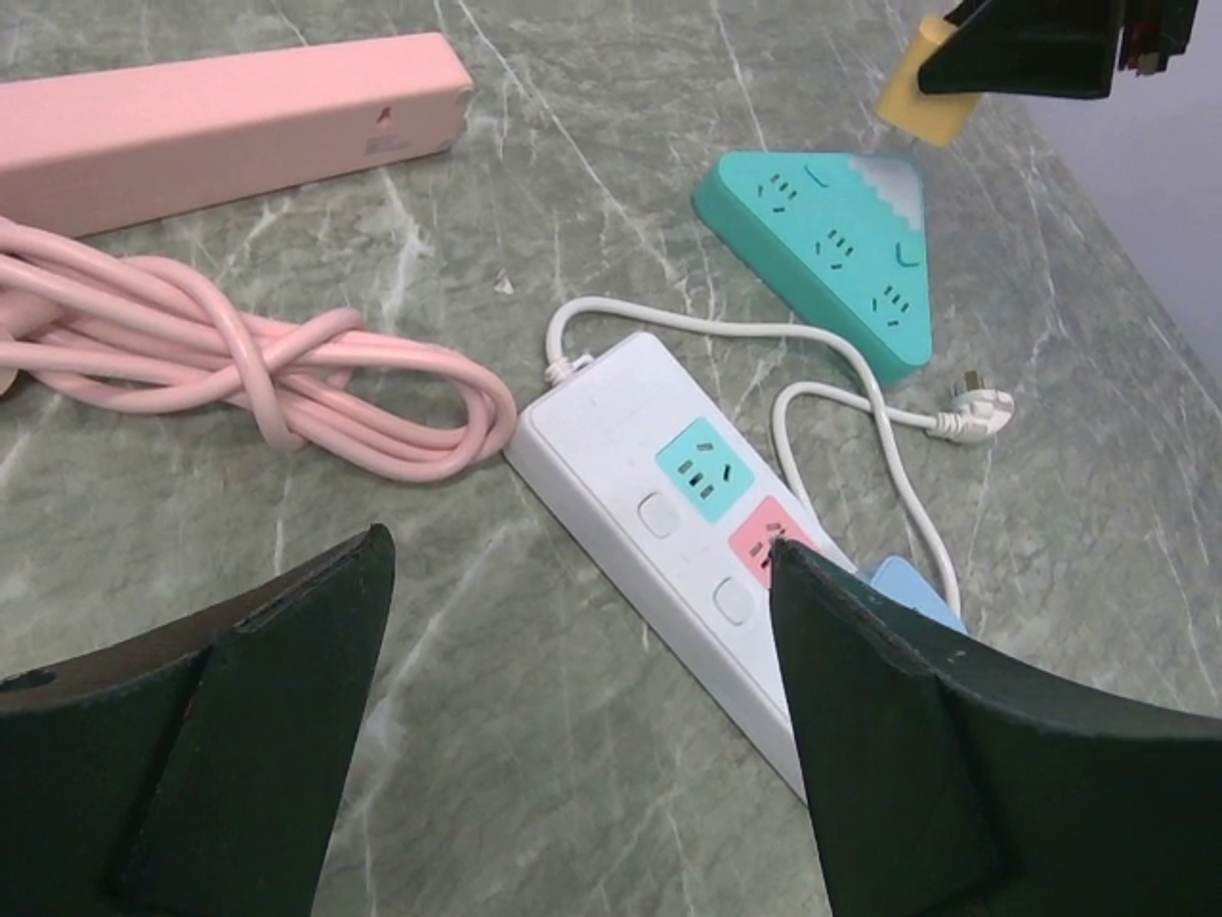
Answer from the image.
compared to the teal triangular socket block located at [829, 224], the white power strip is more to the left in this shot.
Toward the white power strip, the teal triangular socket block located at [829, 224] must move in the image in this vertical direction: down.
